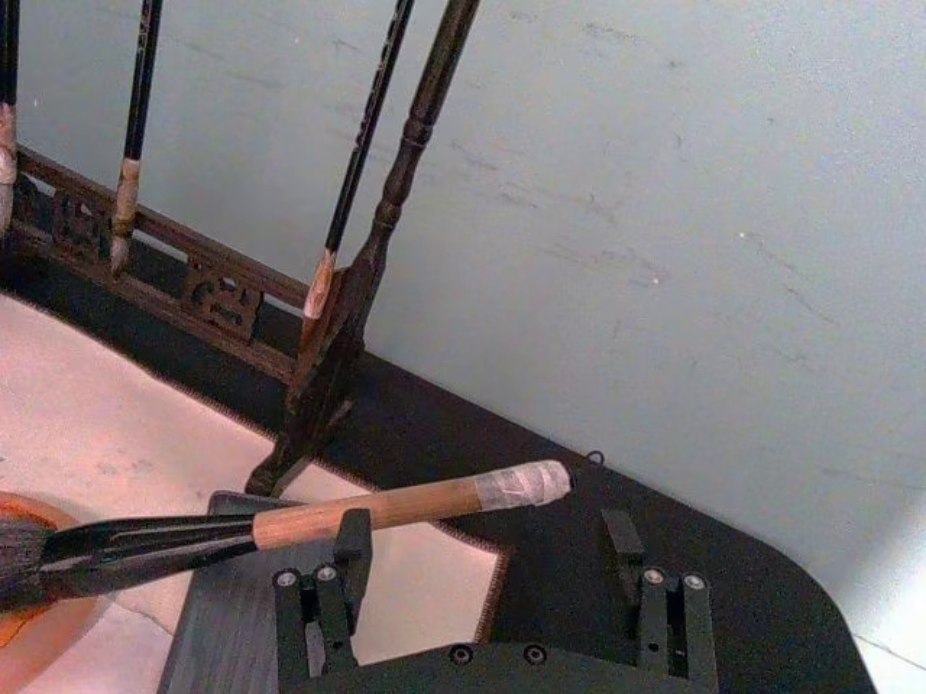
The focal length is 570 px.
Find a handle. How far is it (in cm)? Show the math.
Location: (538, 483)
Endpoints: (253, 530), (569, 478)
Apparent size = √((569 - 253)² + (530 - 478)²) = 320 px
True size ≈ 11.4 cm
Depth = focal length · true size / apparent size = 570 · 11.4 / 320 = 20.3 cm
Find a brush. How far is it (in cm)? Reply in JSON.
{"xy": [110, 555], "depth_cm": 19.5}
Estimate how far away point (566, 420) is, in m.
0.466
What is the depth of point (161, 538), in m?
0.197
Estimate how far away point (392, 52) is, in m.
0.240
